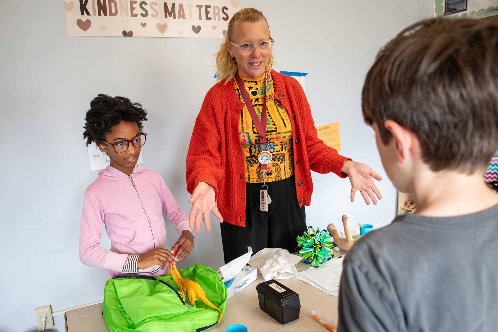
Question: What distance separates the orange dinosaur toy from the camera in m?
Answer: 1.62 m

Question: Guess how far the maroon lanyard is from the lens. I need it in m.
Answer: 2.03 m

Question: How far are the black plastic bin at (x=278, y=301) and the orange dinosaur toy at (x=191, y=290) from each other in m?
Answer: 0.31 m

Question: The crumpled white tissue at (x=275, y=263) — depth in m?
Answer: 1.81 m

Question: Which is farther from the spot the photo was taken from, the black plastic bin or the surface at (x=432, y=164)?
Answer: the black plastic bin

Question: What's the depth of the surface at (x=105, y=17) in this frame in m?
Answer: 2.38 m

